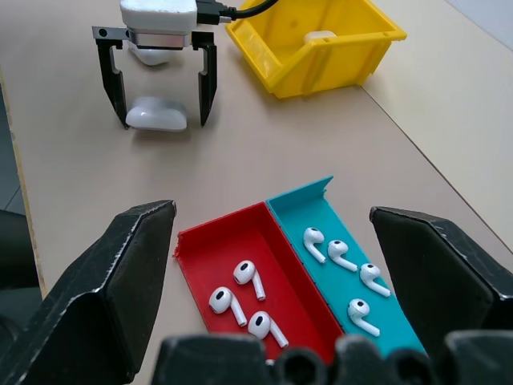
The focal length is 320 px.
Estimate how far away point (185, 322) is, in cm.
21.6
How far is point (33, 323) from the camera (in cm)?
5.3
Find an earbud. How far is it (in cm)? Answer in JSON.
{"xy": [221, 300], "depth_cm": 21.6}
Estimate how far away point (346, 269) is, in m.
0.262
